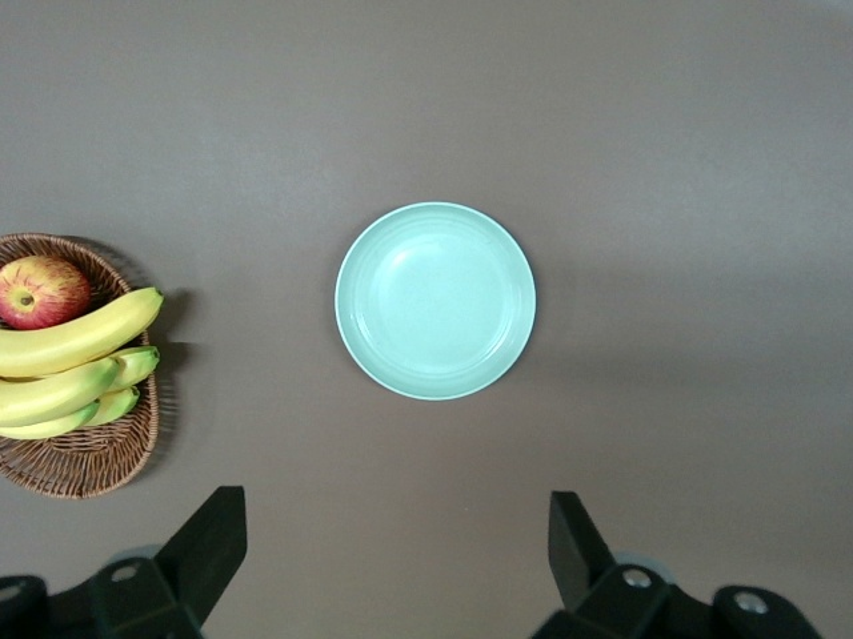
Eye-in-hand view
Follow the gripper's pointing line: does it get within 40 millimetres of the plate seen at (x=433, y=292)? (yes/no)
No.

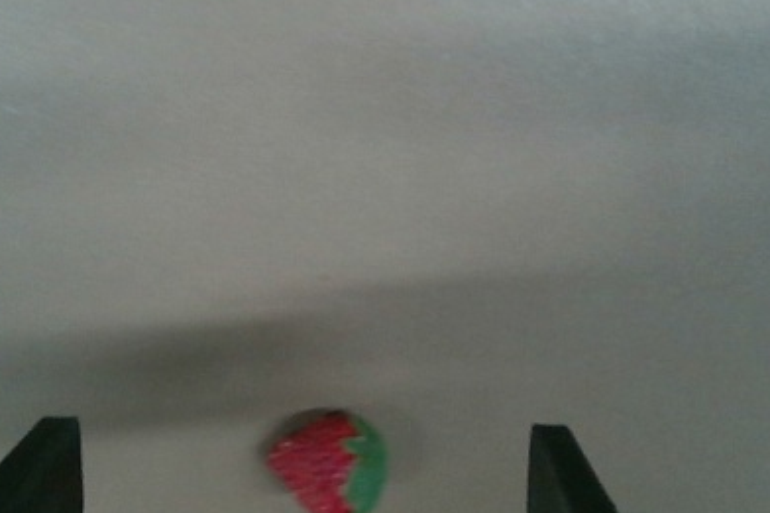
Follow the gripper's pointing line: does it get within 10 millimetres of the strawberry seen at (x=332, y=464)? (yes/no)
No.

